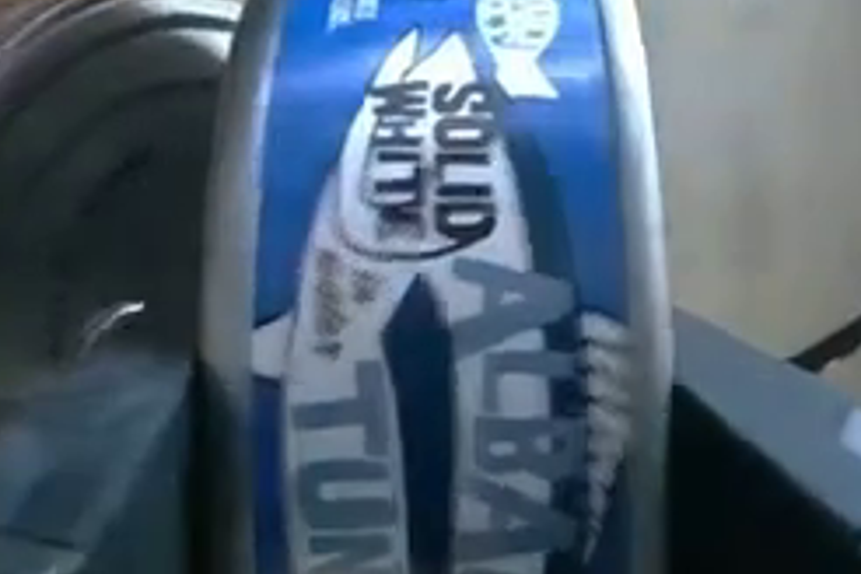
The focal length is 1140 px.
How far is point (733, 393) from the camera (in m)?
0.078
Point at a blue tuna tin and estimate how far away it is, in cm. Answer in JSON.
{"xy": [435, 362], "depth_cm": 7.8}
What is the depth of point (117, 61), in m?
0.133
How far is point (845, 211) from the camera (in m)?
2.369
